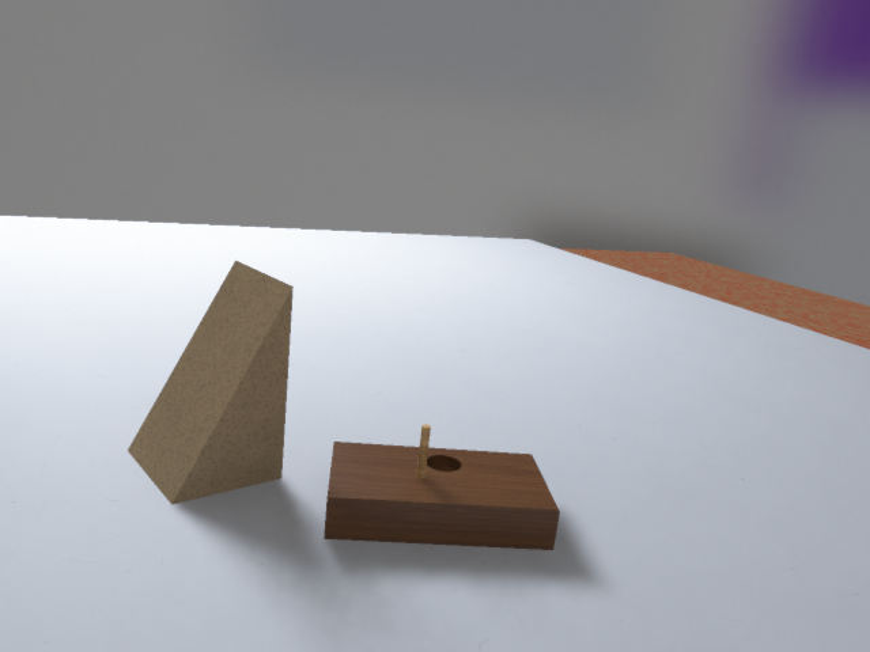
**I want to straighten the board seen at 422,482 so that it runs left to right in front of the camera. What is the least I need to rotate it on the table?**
Roughly 5°.

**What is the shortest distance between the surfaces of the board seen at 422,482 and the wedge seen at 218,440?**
Roughly 23 mm.

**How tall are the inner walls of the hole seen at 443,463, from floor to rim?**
Roughly 5 mm.

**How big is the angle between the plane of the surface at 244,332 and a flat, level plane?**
Roughly 61°.

